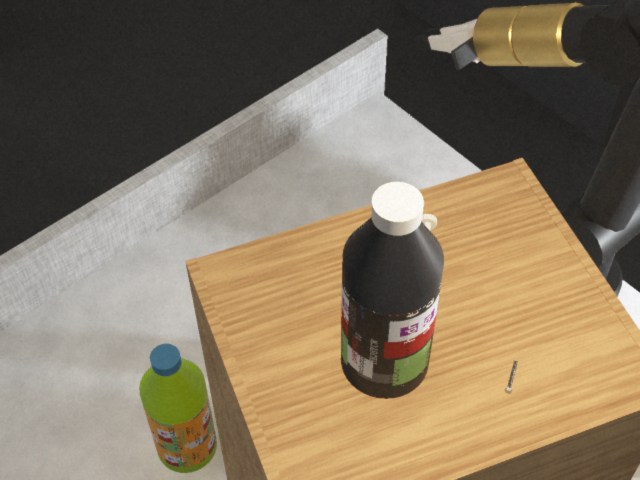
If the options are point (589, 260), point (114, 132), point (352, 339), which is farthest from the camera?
point (114, 132)

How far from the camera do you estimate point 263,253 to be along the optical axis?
2.598ft

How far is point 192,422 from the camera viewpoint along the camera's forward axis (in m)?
1.05

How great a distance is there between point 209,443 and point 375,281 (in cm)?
56.6

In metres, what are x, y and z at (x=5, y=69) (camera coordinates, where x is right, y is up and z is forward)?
(-0.896, 0.486, 2.887)

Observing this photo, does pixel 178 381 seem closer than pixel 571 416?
No

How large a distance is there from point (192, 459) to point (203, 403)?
0.10 meters

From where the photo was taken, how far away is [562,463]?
0.73 metres

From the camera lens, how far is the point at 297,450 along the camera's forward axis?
690mm

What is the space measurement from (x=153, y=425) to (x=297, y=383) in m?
0.39

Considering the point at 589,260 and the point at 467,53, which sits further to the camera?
the point at 467,53

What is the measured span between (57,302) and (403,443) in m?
0.71

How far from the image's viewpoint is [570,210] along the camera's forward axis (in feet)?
3.80

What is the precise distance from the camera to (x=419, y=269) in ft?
2.00

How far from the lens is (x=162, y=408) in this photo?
102.6cm

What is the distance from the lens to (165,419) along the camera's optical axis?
1.04 metres

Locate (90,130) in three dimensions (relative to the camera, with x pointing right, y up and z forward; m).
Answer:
(-0.620, 0.296, 2.738)
